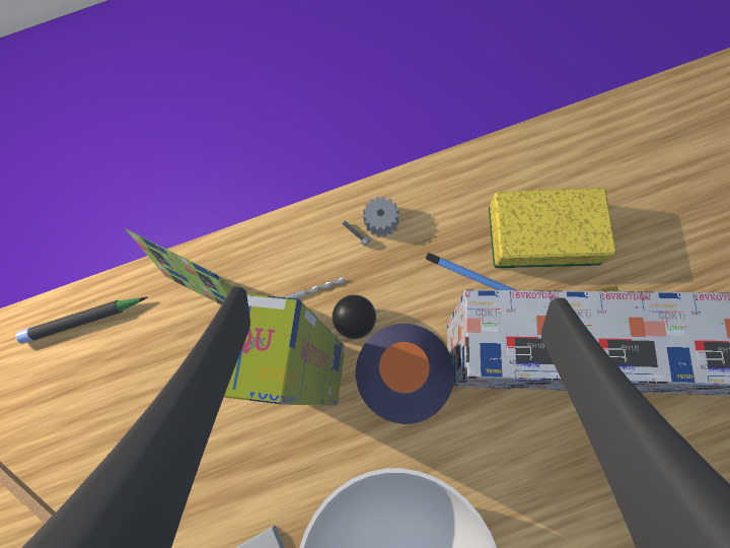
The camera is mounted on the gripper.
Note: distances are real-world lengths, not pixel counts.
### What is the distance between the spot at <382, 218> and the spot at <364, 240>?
2.7 cm

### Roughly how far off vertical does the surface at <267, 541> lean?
90 degrees

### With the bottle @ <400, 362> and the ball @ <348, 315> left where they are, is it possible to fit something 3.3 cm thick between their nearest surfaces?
no

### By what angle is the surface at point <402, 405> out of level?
53 degrees

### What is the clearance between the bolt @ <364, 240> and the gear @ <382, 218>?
0.5 cm

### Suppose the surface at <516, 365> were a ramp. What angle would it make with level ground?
0 degrees

